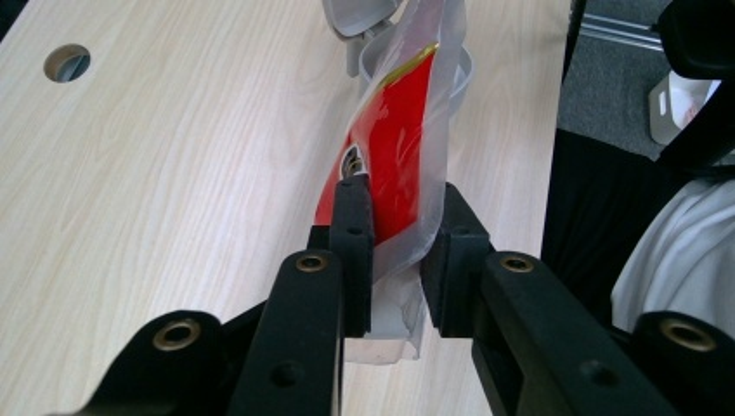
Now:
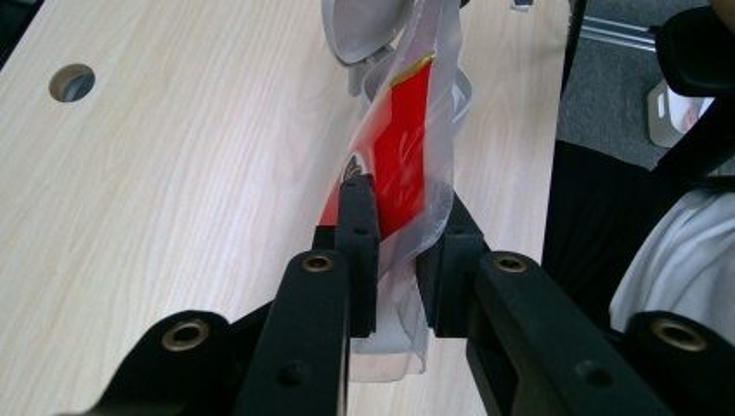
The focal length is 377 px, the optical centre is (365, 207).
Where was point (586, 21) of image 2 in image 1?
[588, 20]
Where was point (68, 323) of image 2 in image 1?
[58, 302]
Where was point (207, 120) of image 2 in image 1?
[203, 101]
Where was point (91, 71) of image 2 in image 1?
[87, 52]
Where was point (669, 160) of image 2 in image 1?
[672, 149]
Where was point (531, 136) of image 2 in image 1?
[532, 120]
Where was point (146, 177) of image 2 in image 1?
[141, 157]
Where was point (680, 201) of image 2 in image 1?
[683, 190]
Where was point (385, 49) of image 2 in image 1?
[384, 23]
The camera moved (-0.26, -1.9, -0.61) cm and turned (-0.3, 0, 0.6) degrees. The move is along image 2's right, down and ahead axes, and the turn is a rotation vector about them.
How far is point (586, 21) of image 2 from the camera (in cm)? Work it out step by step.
In image 1: (588, 20)
Lens distortion: small
With the camera's turn undone = (588, 20) rotated by (0.3, 0, -0.6) degrees = (587, 15)
Disparity in y = 15 - 21 = -6 px, too small to triangulate
Depth by eye: about 115.3 cm
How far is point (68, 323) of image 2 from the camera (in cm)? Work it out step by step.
In image 1: (58, 302)
Lens distortion: small
With the camera's turn undone = (58, 302) rotated by (0.3, 0, -0.6) degrees = (59, 303)
Disparity in y = 303 - 323 = -20 px
Pixels from centre = 303 - 207 = 96 px
Depth = (focal length * move down - pixels from centre * move ahead) / disparity = (377 * (-1.9) - 96 * (-0.61)) / (-20) = (-716.3 - (-58.56)) / (-20) = -657.74 / (-20) = 32.9 cm
